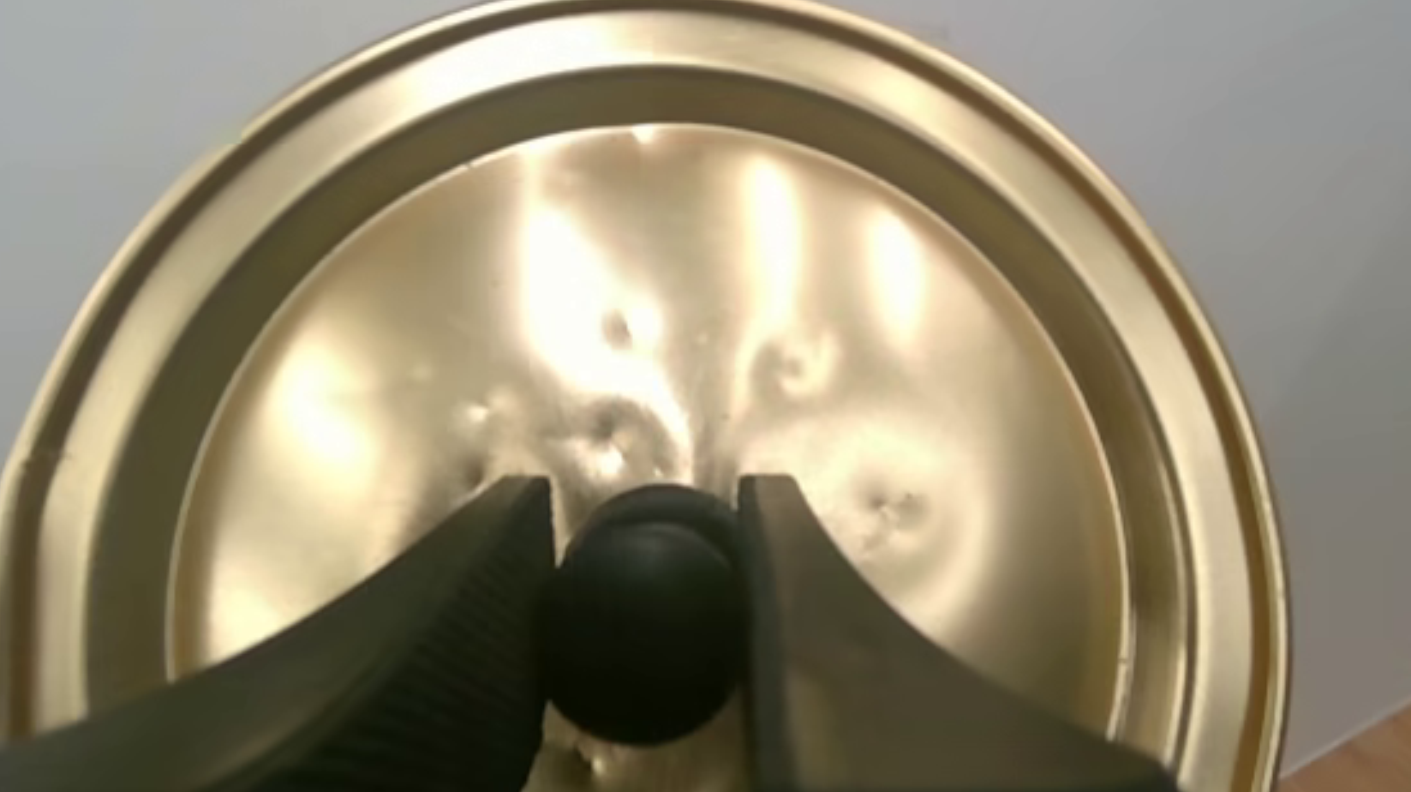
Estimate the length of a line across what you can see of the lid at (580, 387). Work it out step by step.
Real span ≈ 16.0 cm
Opposite edges: (71, 335), (1257, 457)
Span in pixels = √((1257 - 71)² + (457 - 335)²) = 1192 px
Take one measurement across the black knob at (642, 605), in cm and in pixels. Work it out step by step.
Real span ≈ 2.9 cm
Opposite edges: (642, 489), (642, 744)
Span in pixels = 744 - 489 = 255 px
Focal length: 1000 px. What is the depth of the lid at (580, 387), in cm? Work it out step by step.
Distance from the camera = focal length × real span / span in pixels = 1000 × 16.0 / 1192 = 13.4 cm
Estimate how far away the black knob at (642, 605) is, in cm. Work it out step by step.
Distance from the camera = focal length × real span / span in pixels = 1000 × 2.9 / 255 = 11.4 cm
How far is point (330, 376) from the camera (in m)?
0.14
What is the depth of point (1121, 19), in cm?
38.4
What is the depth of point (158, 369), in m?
0.13
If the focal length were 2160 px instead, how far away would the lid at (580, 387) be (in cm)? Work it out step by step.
Distance from the camera = focal length × real span / span in pixels = 2160 × 16.0 / 1192 = 29.0 cm
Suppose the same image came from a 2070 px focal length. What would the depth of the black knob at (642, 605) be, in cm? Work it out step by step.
Distance from the camera = focal length × real span / span in pixels = 2070 × 2.9 / 255 = 23.5 cm
